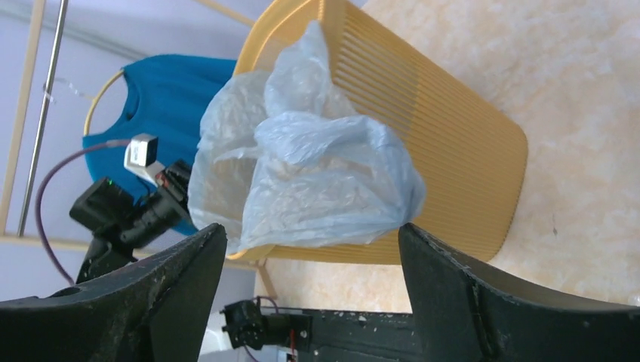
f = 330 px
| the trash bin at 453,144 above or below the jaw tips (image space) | above |
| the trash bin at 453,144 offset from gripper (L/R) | 12.7 centimetres to the right |
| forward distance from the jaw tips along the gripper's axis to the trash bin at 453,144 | 14.0 centimetres |
